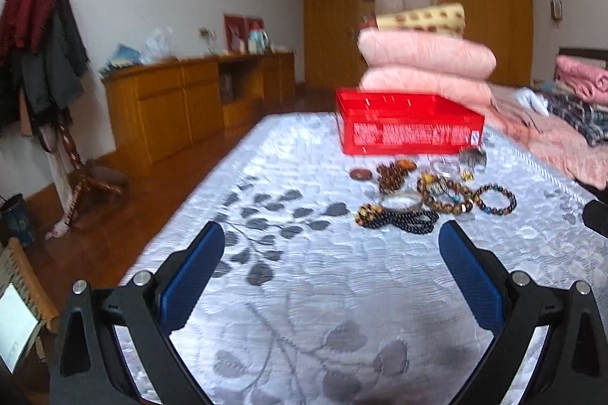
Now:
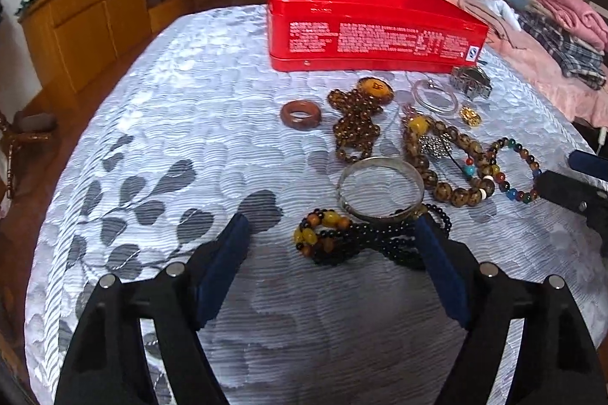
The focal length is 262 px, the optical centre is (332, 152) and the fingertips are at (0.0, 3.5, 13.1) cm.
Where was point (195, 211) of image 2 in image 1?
[302, 208]
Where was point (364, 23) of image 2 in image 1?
[398, 126]
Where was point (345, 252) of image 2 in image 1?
[379, 223]
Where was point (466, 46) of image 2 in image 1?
[468, 133]
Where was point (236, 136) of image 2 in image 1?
[324, 182]
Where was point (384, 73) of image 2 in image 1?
[413, 156]
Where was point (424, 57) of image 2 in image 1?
[440, 145]
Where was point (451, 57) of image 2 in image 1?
[459, 143]
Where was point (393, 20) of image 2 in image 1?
[416, 123]
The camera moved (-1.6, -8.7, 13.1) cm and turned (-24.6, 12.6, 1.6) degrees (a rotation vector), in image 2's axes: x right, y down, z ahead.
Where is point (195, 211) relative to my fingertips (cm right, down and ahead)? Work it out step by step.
In image 1: (302, 208)
Lens distortion: large, but it has little effect on this depth
With the camera's turn undone = (302, 208) rotated by (24.6, -12.6, -1.6) degrees = (240, 95)
Parallax in y = 95 - 211 = -116 px
Pixels from centre = 95 - 152 = -57 px
Depth = (focal length × move down - pixels from centre × move ahead) / parallax = (262 × (-8.7) - (-57) × 13.1) / (-116) = (-2279.4 - (-746.7)) / (-116) = -1532.7 / (-116) = 13.2 cm
Right of the camera ≈ -7.8 cm
Down from the camera ≈ 3.4 cm
Offset = (right, down, depth) - fingertips = (-7.8, 3.4, 13.2) - (0.0, 3.5, 13.1) = (-7.8, -0.1, 0.1) cm
Between the fingers? no
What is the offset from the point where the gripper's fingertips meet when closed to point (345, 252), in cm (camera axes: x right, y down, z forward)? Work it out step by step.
In image 1: (379, 223)
Lens distortion: small
With the camera's turn undone = (379, 223) rotated by (24.6, -12.6, -1.6) degrees = (320, 107)
Parallax in y = 107 - 252 = -145 px
Pixels from centre = 107 - 152 = -45 px
Depth = (focal length × move down - pixels from centre × move ahead) / parallax = (262 × (-8.7) - (-45) × 13.1) / (-145) = (-2279.4 - (-589.5)) / (-145) = -1689.9 / (-145) = 11.7 cm
Right of the camera ≈ 0.6 cm
Down from the camera ≈ 4.7 cm
Offset = (right, down, depth) - fingertips = (0.6, 4.7, 11.7) - (0.0, 3.5, 13.1) = (0.6, 1.2, -1.4) cm
Between the fingers? yes
